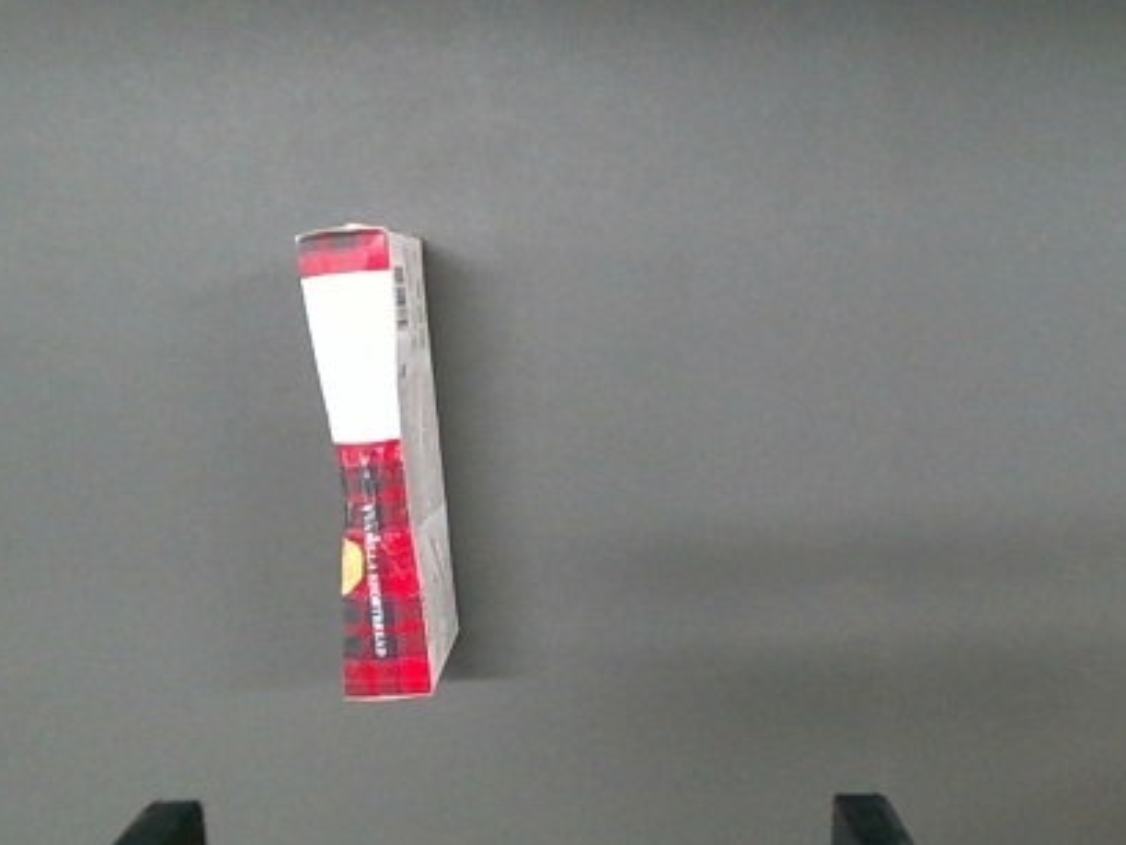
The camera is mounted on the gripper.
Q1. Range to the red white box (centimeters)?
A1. ~45.0 centimetres

